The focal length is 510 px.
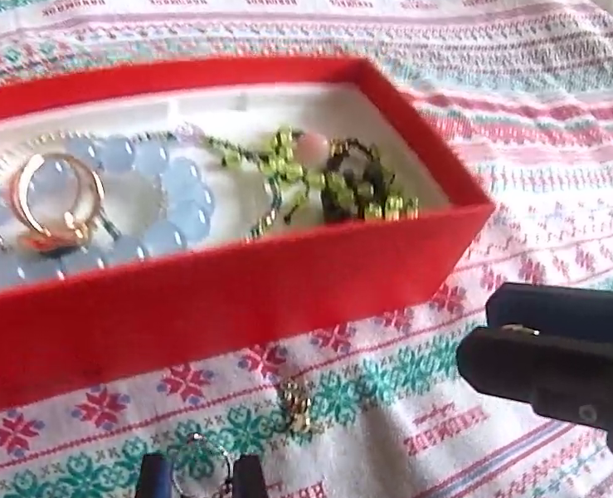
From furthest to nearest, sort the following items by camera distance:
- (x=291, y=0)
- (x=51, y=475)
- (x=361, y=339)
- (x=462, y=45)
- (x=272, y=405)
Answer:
(x=462, y=45) → (x=291, y=0) → (x=361, y=339) → (x=272, y=405) → (x=51, y=475)

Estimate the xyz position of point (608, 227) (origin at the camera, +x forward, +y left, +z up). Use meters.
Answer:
(0.295, -0.200, 0.024)

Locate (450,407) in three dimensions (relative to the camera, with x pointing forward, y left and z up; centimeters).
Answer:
(17.5, -5.4, -5.4)

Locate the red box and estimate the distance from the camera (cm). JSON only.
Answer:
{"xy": [187, 312], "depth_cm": 13.8}

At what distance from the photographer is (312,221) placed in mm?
165

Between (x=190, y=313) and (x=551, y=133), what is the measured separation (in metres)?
0.325

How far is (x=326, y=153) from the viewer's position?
0.190 metres

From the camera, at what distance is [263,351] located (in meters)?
0.172

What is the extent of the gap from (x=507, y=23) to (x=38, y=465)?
49.7cm

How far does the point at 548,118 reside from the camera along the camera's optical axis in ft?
1.201

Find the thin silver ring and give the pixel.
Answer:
(204, 478)

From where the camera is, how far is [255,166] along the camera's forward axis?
0.176 meters

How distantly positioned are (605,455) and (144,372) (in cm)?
19.4

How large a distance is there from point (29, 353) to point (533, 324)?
5.41 inches

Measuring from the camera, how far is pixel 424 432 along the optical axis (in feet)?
0.539

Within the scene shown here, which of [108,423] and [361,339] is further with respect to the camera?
[361,339]

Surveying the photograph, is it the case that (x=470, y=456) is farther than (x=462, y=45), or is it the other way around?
(x=462, y=45)

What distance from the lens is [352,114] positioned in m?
0.208

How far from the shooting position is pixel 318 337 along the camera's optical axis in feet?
0.597
